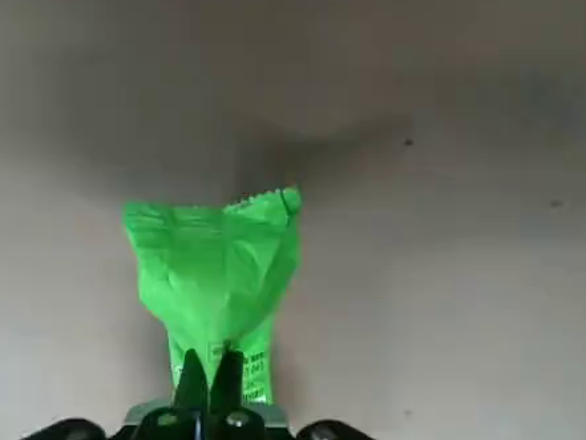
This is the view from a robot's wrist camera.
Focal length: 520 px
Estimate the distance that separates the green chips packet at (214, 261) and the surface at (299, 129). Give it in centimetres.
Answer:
I'd say 8.0 centimetres.
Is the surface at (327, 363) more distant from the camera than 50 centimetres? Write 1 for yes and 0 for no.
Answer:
0
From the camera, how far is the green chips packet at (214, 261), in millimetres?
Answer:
It's 148 millimetres away.
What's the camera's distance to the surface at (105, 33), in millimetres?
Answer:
Maybe 208 millimetres.
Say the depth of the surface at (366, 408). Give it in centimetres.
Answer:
21.4 centimetres from the camera.
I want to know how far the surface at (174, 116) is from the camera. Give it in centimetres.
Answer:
The surface at (174, 116) sits about 20.9 centimetres away.
